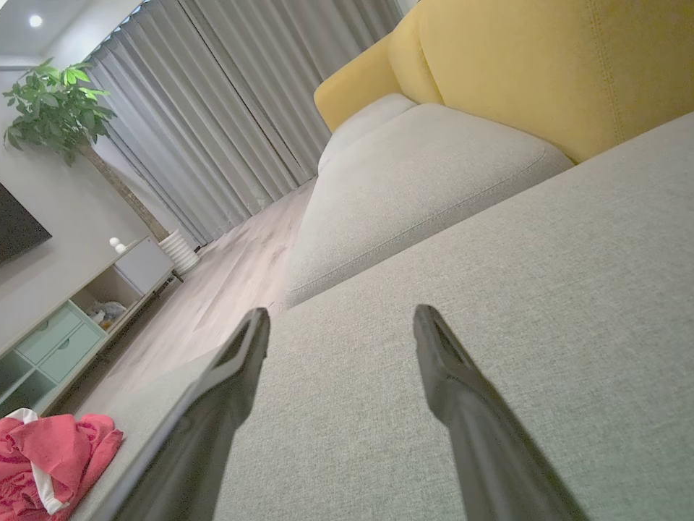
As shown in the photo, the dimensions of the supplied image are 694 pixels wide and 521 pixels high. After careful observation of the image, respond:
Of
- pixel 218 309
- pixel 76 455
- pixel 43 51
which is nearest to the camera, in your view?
pixel 76 455

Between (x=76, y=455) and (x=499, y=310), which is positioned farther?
(x=76, y=455)

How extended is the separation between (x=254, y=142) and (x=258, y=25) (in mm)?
990

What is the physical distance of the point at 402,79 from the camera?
2.186 metres

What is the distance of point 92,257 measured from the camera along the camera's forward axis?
2.773 meters

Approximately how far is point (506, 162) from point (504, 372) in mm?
460

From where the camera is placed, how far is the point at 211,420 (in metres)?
0.069

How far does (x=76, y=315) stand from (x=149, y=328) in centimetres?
47.1

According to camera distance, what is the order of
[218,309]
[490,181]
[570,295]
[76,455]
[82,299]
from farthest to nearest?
[82,299] > [218,309] > [490,181] > [76,455] > [570,295]

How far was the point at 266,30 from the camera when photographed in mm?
3269

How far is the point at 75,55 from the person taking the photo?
3.312 m

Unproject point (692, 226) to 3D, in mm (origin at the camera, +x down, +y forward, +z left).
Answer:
(-23, 241, -233)

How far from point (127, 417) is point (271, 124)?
3504 mm

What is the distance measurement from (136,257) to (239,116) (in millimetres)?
1713

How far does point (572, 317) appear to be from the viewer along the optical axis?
230mm

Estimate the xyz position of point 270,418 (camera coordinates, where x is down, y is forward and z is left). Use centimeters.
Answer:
(14.0, 30.3, 6.8)

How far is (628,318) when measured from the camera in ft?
0.691

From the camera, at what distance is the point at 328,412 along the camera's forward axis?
0.889ft

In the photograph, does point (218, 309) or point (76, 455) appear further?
point (218, 309)

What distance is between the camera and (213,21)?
10.621ft

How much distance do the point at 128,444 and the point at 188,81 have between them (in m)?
3.785

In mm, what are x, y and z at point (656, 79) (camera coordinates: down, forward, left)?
(-224, 453, -384)

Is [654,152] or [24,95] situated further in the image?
[24,95]
